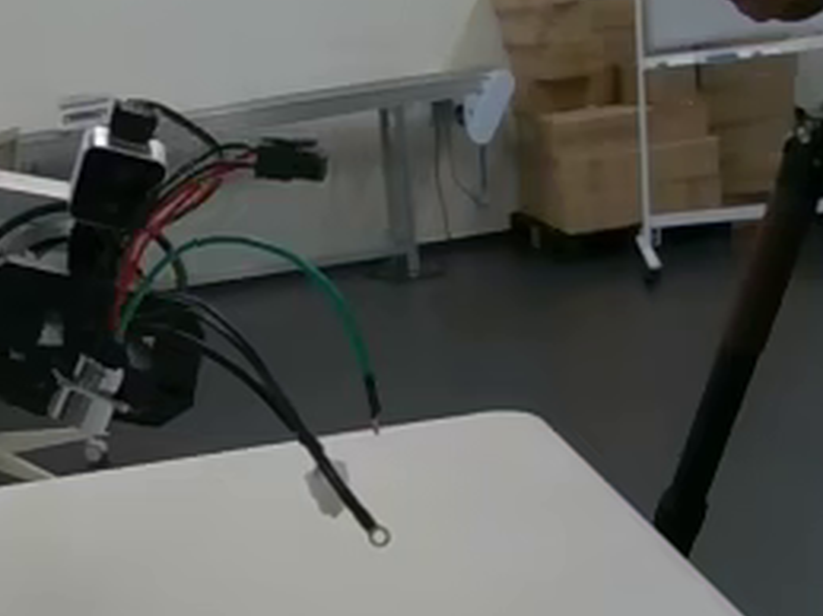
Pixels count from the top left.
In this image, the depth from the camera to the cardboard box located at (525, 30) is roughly 4900 millimeters.
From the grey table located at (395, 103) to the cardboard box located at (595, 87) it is 804 millimeters.
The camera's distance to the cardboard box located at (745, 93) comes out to 4836 millimeters.
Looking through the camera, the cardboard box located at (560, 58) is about 4906 millimeters away.
